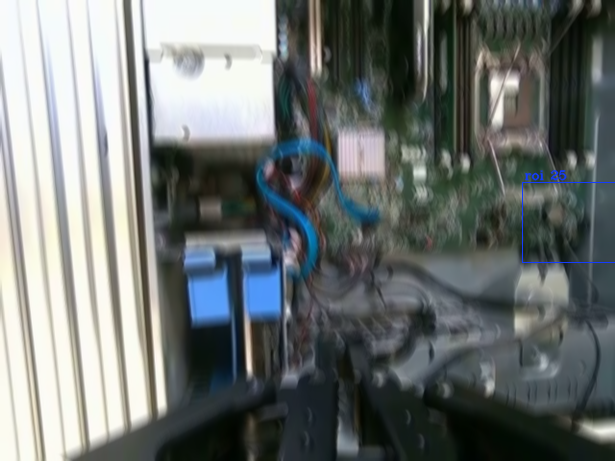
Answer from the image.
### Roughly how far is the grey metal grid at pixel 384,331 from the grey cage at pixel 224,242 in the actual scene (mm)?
178mm.

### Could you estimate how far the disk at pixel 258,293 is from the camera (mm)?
216mm.

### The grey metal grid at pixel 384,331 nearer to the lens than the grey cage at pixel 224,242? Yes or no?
No.

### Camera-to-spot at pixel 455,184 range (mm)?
375mm.

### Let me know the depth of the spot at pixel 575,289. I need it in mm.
404mm.

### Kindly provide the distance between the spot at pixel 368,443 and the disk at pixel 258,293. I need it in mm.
129mm.

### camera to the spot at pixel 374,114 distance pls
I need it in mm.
355mm.

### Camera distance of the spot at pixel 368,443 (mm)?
95mm.

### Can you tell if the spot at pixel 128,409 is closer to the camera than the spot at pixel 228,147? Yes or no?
No.

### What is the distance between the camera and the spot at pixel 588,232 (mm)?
399mm.

